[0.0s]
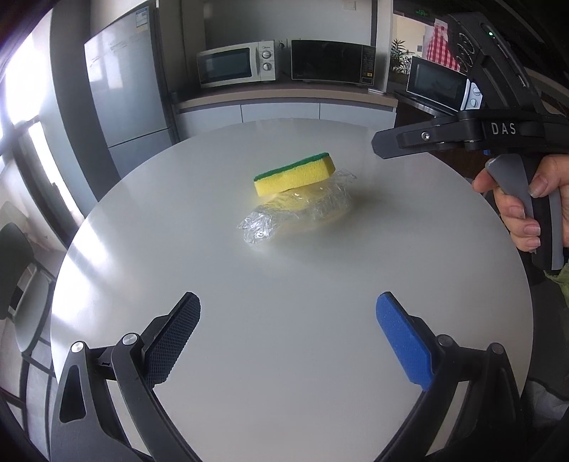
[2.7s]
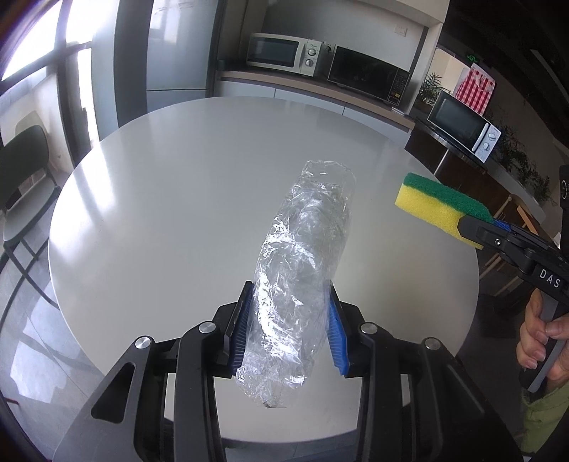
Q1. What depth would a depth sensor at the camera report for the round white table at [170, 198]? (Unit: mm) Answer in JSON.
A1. {"value_mm": 233}

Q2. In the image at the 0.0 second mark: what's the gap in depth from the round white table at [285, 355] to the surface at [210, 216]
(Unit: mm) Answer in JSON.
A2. {"value_mm": 120}

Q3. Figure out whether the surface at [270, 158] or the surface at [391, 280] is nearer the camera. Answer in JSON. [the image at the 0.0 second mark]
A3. {"value": "surface at [391, 280]"}

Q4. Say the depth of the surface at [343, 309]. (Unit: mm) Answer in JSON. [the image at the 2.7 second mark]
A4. {"value_mm": 99}

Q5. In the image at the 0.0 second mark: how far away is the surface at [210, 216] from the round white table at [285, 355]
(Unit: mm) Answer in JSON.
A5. {"value_mm": 199}

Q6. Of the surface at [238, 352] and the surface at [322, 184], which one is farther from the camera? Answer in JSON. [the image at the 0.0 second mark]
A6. {"value": "surface at [322, 184]"}

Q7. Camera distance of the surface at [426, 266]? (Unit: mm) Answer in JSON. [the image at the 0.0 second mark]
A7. {"value_mm": 209}

